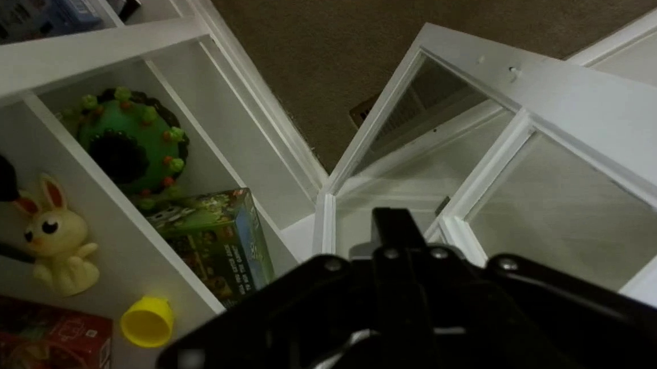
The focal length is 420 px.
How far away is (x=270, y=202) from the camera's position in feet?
3.529

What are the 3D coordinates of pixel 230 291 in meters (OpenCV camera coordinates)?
(-0.163, 0.177, 0.689)

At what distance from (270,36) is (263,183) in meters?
0.359

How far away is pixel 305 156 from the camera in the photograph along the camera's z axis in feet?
3.526

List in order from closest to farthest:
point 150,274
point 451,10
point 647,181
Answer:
point 647,181 → point 150,274 → point 451,10

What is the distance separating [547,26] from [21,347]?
1152mm

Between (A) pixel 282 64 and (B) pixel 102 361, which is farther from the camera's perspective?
(A) pixel 282 64

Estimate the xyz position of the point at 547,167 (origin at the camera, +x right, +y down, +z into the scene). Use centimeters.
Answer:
(18.0, -1.4, 35.0)

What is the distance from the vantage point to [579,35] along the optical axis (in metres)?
1.008

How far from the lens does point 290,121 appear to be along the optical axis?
107.3cm

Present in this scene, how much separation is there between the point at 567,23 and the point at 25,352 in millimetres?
1190

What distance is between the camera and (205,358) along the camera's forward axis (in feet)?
0.281

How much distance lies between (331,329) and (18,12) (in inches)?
27.15

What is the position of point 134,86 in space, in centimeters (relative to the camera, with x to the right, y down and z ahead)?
(-31.0, -15.7, 66.2)

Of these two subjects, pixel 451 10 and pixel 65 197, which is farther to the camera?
pixel 451 10

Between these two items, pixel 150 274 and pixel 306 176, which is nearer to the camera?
pixel 150 274

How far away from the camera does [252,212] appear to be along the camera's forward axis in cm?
73.7

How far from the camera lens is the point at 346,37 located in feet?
3.258

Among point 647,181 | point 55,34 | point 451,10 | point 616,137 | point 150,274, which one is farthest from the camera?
point 451,10

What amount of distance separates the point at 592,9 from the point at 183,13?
926 millimetres

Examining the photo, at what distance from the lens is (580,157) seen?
0.299 m

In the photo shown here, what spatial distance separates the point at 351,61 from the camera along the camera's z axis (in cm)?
101.6

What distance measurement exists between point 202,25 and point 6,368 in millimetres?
713
